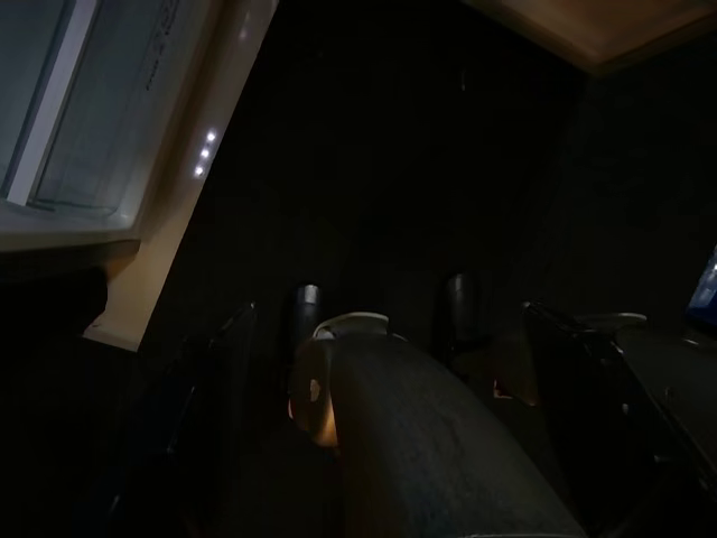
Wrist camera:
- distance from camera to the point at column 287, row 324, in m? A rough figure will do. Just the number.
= 0.64
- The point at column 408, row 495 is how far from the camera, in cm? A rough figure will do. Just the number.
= 14
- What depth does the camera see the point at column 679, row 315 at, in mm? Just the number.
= 800
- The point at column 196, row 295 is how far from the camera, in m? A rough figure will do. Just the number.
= 0.60
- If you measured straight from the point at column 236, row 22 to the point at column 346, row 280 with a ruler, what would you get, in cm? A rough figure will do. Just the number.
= 36
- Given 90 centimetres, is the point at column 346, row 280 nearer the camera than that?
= yes
